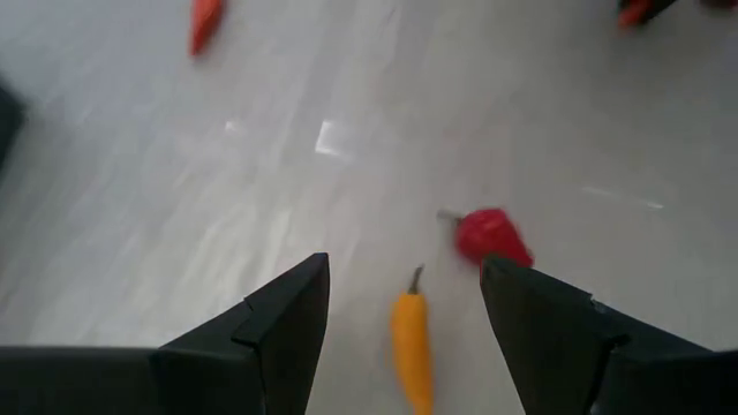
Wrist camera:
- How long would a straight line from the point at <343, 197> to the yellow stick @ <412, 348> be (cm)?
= 8.0
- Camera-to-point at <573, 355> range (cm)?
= 6.6
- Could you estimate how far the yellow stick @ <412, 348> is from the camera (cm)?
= 15.9
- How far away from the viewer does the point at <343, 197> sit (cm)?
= 19.2
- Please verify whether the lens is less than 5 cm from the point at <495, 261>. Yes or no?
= no
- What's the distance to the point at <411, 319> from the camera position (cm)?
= 16.2
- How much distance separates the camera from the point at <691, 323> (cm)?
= 19.1
